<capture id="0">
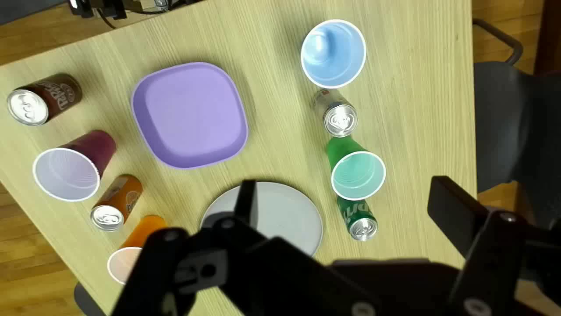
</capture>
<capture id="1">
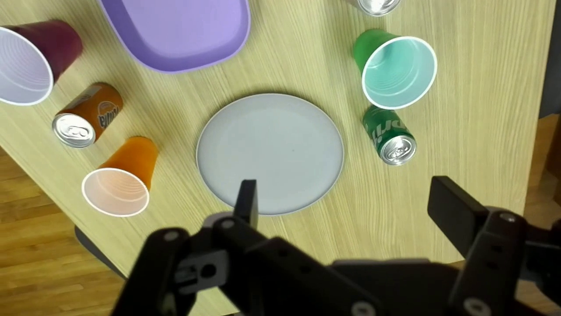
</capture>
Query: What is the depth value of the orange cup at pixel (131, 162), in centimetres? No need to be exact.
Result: Roughly 47 centimeters.
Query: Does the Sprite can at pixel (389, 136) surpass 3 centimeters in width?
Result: yep
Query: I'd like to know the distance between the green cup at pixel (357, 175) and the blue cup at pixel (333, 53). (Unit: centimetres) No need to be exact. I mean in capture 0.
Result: Just about 22 centimeters.
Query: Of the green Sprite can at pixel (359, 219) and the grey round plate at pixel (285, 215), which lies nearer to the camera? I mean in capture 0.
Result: That would be the green Sprite can.
